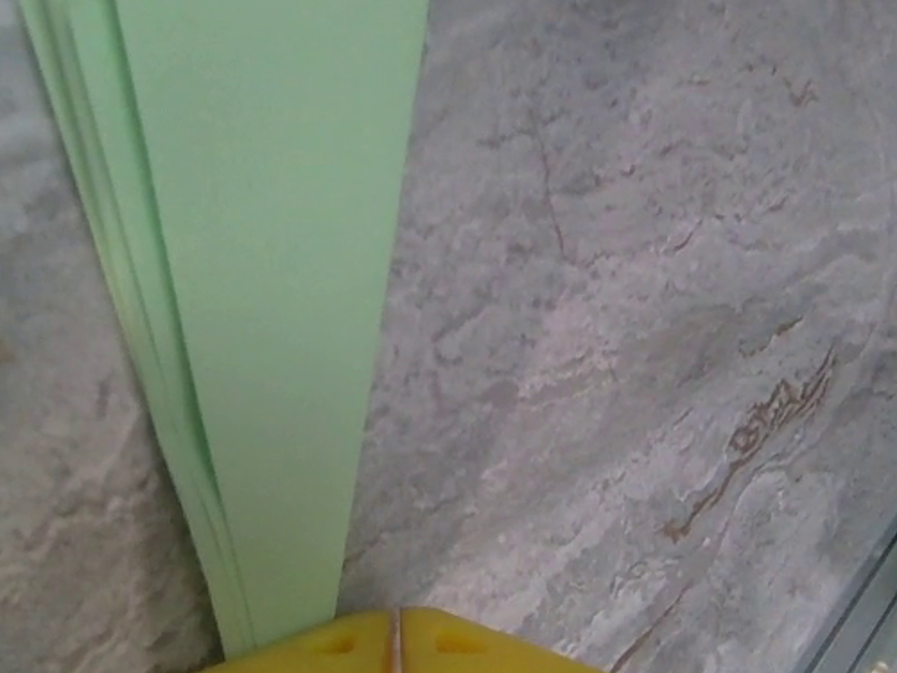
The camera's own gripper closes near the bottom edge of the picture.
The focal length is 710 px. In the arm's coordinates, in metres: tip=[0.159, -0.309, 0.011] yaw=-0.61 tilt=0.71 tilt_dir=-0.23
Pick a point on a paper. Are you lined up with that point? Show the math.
Paper: at (271, 219)
Going straight down, the gripper lands at: (382, 642)
Offset right in the image ≈ -0.015 m
Offset up in the image ≈ 0.055 m
Image right, in the arm's axes = (cos(yaw), sin(yaw)) = (cos(-0.61), sin(-0.61)) = (0.820, -0.573)
Image up, in the arm's axes = (-sin(yaw), cos(yaw)) = (0.573, 0.820)
Move = offset right × image right + offset up × image up = -0.015 × (0.820, -0.573) + 0.055 × (0.573, 0.820) = (0.019, 0.054) m
Goal = tip + move = (0.159, -0.309) + (0.019, 0.054) = (0.178, -0.255) m
Distance to move = √(0.019² + 0.054²) = 0.057 m
Lined up (within 0.02 m)? 0.057 ≥ 0.02, so no
